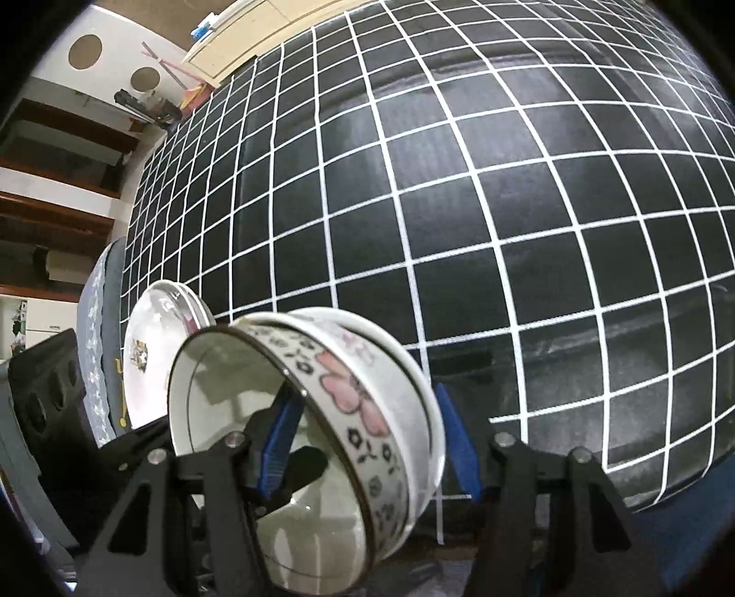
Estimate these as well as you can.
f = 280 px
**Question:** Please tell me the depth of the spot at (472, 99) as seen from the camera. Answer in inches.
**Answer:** 5.6 inches

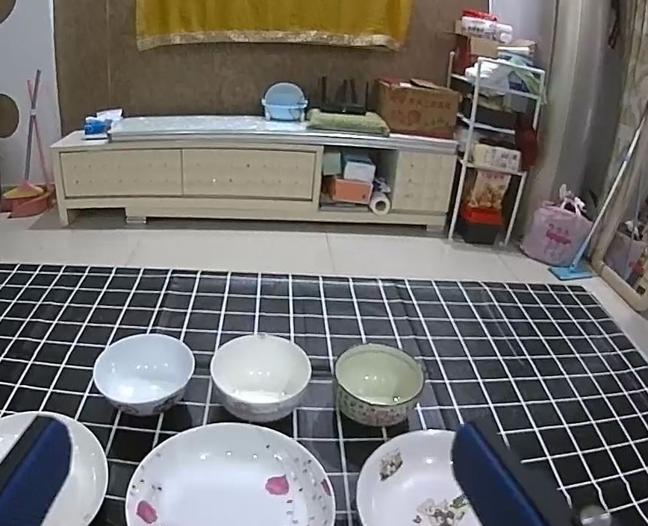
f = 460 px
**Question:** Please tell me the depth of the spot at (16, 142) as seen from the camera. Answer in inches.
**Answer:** 73.6 inches

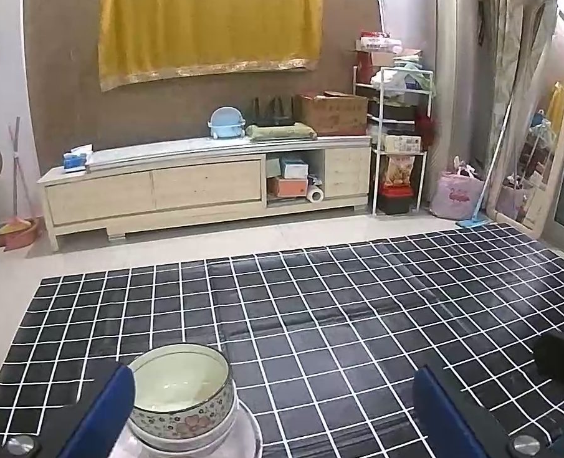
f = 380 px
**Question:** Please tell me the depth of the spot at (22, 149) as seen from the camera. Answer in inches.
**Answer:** 71.4 inches

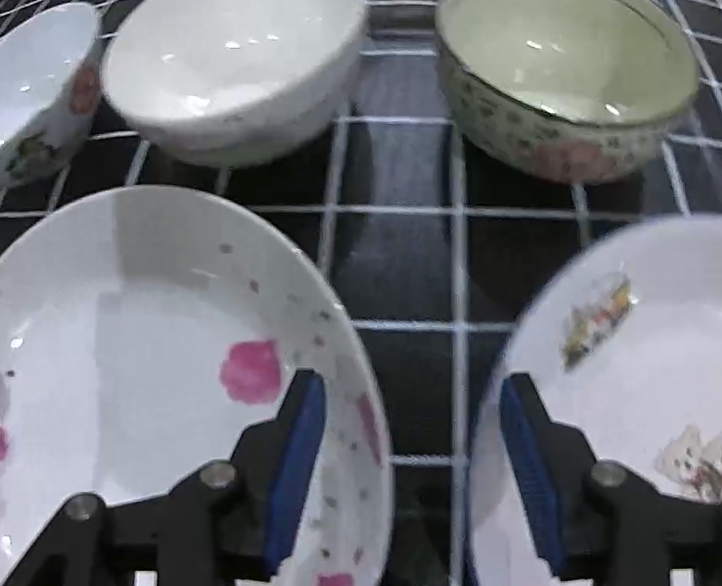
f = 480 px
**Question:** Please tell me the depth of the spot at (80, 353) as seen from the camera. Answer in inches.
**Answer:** 6.8 inches

